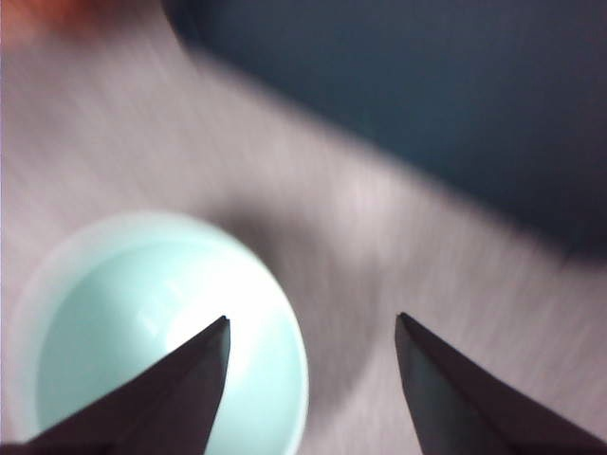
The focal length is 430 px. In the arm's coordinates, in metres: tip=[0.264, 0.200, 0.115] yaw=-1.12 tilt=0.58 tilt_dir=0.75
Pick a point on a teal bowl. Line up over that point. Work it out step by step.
Teal bowl: at (137, 282)
Spot straight below the gripper: (346, 319)
Error right in the picture ≈ -0.096 m
Error up in the picture ≈ 0.017 m
Picture right, in the arm's axes = (cos(yaw), sin(yaw)) = (cos(-1.12), sin(-1.12)) = (0.436, -0.900)
Picture up, in the arm's axes = (-sin(yaw), cos(yaw)) = (0.900, 0.436)
Move = error right × picture right + error up × picture up = -0.096 × (0.436, -0.900) + 0.017 × (0.900, 0.436) = (-0.027, 0.094) m
Goal = tip + move = (0.264, 0.200) + (-0.027, 0.094) = (0.237, 0.294) m
Distance to move = √((-0.027)² + 0.094²) = 0.098 m
Lined up to begin with (within 0.02 m)? 0.098 ≥ 0.02, so no
